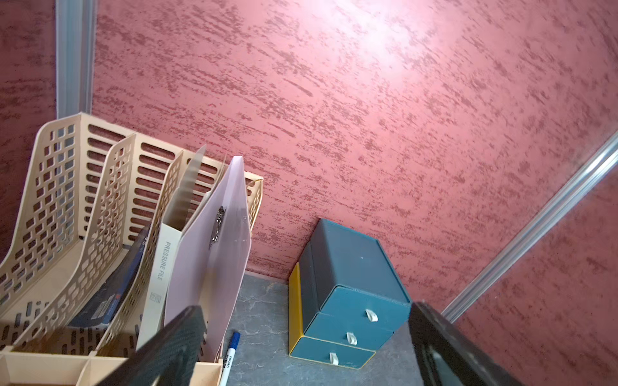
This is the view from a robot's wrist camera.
[request] Which lateral direction increases the gripper's distance from the blue cap at x=237, y=334?
[reply] right
[request] Which way in the image should the gripper move, vertically, to back off from the blue cap at x=237, y=334? Reply with up or down.
[reply] up
[request] Is the blue-capped marker at x=228, y=359 positioned right of where the gripper is?
[reply] no
[request] Should the gripper be moved down or up in the picture so that it moves away from the blue-capped marker at x=228, y=359?
[reply] up
